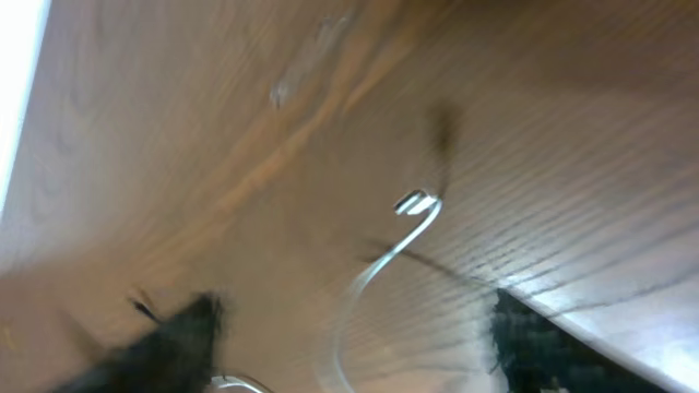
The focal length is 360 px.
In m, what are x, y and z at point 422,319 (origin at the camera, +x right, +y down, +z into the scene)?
(0.049, 0.081, 0.230)

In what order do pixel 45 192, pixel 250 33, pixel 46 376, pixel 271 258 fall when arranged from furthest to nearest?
pixel 46 376 > pixel 45 192 > pixel 271 258 > pixel 250 33

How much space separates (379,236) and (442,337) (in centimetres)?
7.6

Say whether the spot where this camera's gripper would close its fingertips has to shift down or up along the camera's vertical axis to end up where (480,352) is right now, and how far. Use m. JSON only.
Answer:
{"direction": "down", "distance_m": 0.060}

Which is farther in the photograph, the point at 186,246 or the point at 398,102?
the point at 186,246

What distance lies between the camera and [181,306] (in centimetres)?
38.8

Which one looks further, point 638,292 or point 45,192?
point 45,192

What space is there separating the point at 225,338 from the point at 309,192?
0.658ft

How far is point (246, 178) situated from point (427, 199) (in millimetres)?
153

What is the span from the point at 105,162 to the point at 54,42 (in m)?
0.159

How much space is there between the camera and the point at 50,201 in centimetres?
53.0

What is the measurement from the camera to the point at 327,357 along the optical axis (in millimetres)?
284

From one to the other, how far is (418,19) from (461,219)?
0.113 meters

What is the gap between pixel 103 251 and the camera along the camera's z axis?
467 mm

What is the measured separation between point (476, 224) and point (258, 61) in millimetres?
188

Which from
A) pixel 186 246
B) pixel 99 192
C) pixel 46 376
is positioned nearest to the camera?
pixel 186 246

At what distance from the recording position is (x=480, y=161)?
19.0cm

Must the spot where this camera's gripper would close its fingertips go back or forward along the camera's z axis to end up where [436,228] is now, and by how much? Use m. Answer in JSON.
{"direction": "forward", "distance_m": 0.117}

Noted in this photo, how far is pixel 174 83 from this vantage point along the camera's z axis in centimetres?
31.4

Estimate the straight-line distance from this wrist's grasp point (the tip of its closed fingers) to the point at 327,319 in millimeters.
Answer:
191

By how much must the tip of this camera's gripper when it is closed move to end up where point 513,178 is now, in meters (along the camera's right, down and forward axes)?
(0.087, -0.043, 0.088)

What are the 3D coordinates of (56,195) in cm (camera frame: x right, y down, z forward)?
(-42.5, 0.2, 51.5)

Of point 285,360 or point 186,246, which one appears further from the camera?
point 186,246

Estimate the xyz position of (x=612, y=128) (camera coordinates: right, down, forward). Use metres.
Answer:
(0.119, -0.030, 0.157)

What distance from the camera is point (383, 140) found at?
0.218m

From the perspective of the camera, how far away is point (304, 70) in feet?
0.781

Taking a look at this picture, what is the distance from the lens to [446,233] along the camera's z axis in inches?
8.23
